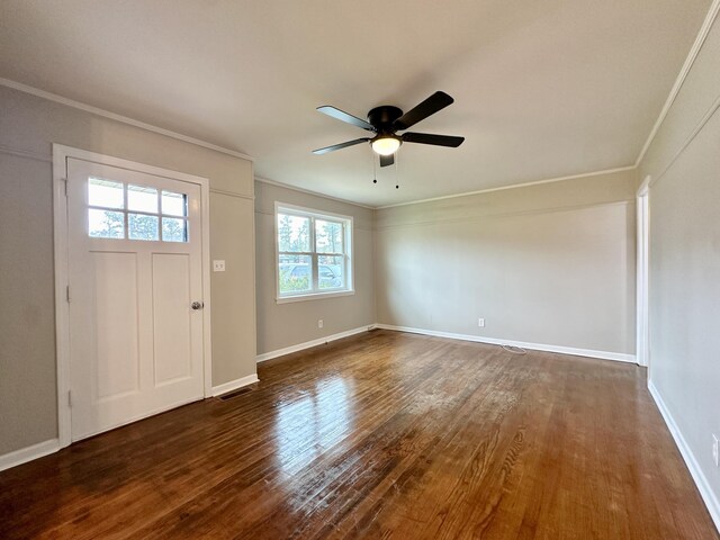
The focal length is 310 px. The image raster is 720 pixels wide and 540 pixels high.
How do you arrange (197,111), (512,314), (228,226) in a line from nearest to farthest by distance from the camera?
(197,111) < (228,226) < (512,314)

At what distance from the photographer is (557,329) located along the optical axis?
449cm

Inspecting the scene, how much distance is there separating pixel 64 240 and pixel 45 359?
2.79 ft

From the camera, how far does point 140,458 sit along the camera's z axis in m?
2.15

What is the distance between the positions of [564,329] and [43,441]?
18.3 feet

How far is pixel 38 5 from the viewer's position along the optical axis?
146 centimetres

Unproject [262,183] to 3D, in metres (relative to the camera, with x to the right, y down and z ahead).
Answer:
(-1.35, -1.20, 4.36)

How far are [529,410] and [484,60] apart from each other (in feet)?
9.07

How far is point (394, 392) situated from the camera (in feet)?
10.5

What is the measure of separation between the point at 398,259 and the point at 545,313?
8.54 feet

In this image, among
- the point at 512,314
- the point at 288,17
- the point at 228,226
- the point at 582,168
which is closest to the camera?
the point at 288,17

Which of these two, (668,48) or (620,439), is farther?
(620,439)

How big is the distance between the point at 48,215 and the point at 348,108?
229 cm

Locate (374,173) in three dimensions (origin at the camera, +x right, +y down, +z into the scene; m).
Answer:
(0.18, -1.25, 4.08)

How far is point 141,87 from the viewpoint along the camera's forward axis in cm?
212

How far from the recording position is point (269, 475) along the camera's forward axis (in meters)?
1.95

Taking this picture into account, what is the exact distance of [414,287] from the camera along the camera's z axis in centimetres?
589

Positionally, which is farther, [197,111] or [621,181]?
[621,181]

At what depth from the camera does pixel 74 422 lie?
91.7 inches

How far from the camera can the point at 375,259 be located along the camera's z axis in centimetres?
641

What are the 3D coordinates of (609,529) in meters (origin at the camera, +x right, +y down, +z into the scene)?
(1.21, 1.26, 1.52)

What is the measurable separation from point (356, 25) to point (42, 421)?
127 inches

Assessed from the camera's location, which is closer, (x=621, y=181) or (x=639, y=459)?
(x=639, y=459)
